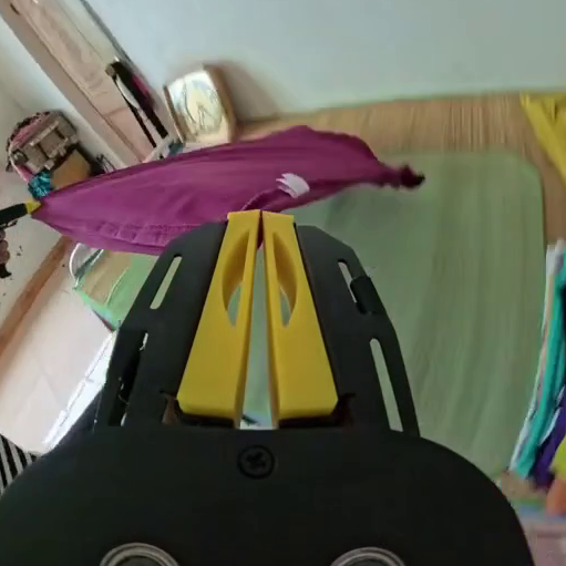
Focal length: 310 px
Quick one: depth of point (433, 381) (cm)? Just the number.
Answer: 48.4
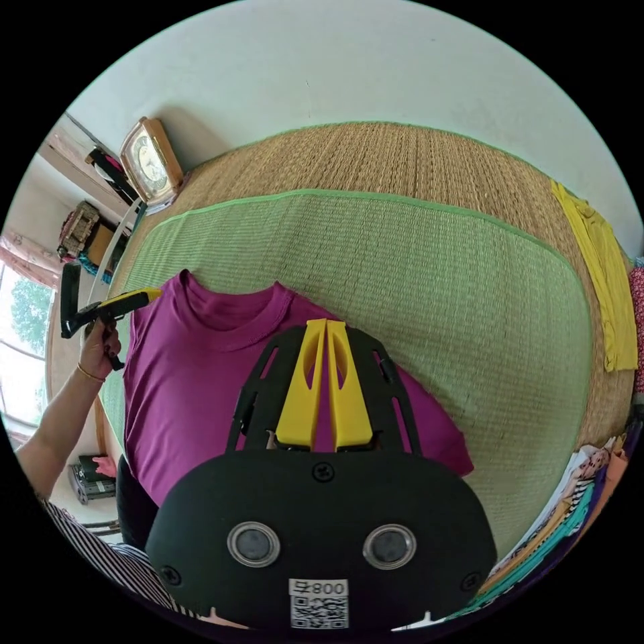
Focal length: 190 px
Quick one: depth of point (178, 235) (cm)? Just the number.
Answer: 36.9
